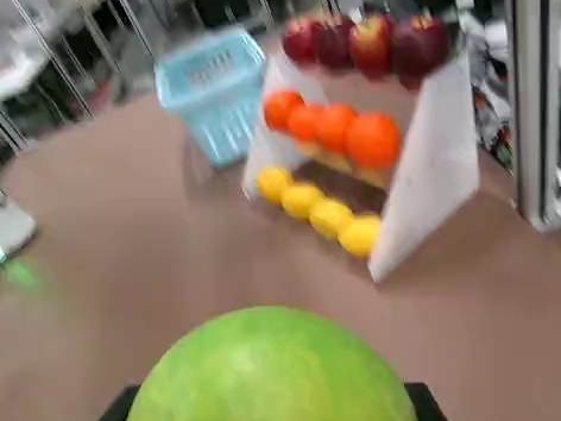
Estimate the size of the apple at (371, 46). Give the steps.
Physical span ≈ 8.0 cm
Endpoints: (371, 16), (371, 77)
Span in the image = 77 - 16 = 61 px
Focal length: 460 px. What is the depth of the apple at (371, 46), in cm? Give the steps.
Depth = focal length × physical span / span in the image = 460 × 8.0 / 61 = 60.3 cm
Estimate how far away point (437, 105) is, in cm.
59.4
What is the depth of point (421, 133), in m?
0.597
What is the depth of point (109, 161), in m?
1.225
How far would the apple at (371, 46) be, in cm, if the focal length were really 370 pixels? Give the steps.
Depth = focal length × physical span / span in the image = 370 × 8.0 / 61 = 48.5 cm
